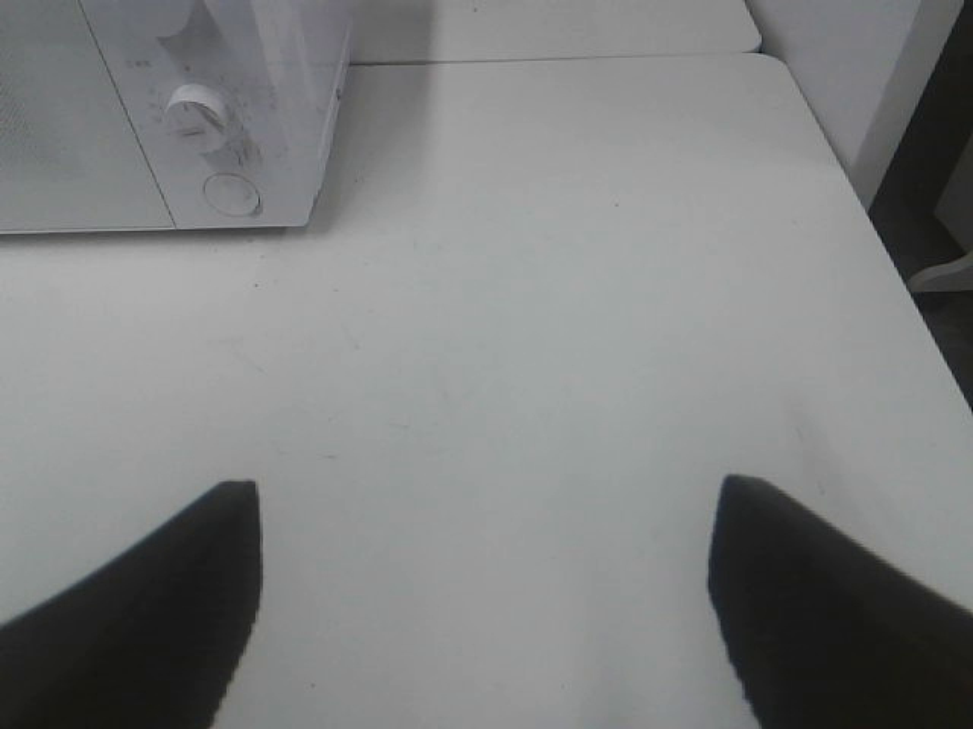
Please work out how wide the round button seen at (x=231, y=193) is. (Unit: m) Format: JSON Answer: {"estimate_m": 0.036}
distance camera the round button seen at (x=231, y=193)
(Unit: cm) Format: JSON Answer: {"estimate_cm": 50.9}
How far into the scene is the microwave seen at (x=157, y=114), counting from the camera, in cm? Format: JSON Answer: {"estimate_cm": 46.4}
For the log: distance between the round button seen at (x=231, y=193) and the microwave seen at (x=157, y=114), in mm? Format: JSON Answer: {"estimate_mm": 67}
